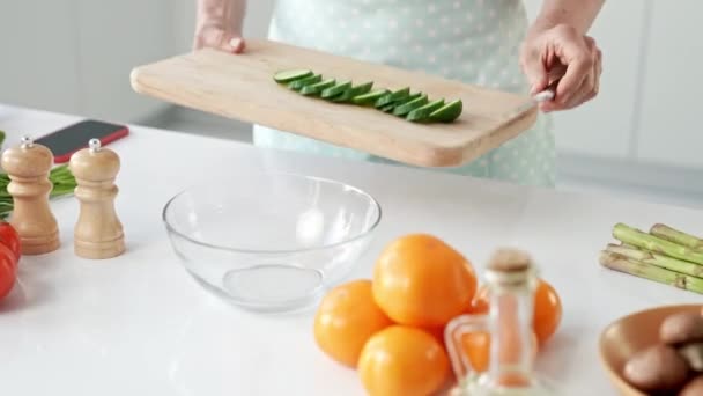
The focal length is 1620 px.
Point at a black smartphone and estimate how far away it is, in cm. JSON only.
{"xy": [80, 137], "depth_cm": 198.1}
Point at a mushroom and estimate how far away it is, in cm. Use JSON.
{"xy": [657, 368], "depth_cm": 131.0}
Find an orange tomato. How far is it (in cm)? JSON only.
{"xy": [422, 281], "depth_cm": 138.5}
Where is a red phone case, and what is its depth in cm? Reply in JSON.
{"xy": [103, 143], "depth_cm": 198.3}
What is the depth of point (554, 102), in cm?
188.2
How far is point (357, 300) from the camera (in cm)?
143.3
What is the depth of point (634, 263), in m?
1.623
